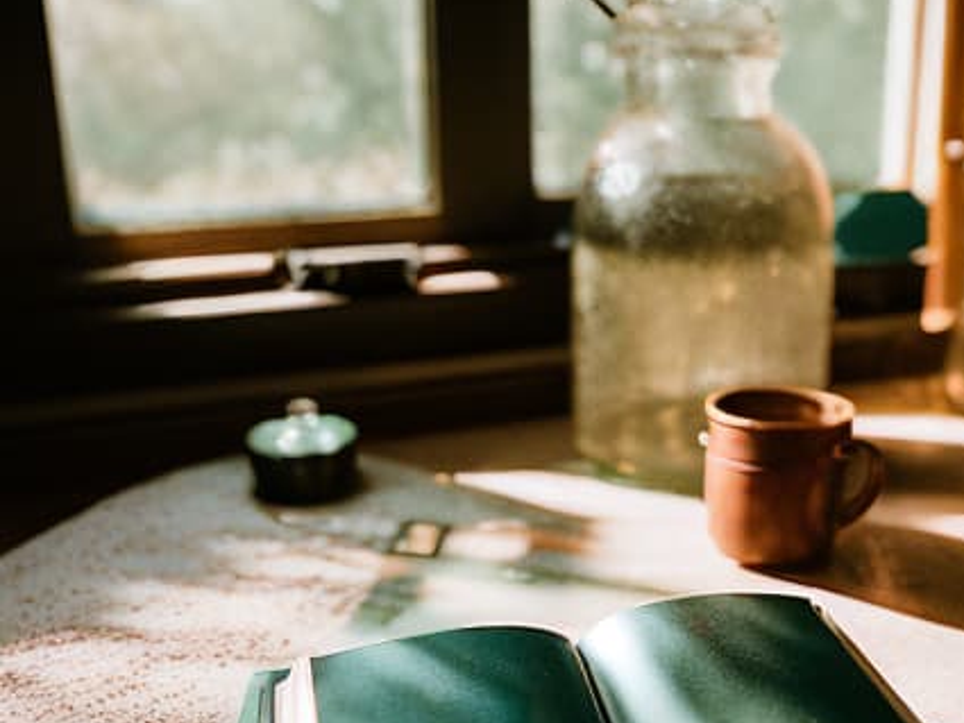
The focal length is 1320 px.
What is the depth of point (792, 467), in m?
1.020
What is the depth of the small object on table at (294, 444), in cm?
116.6
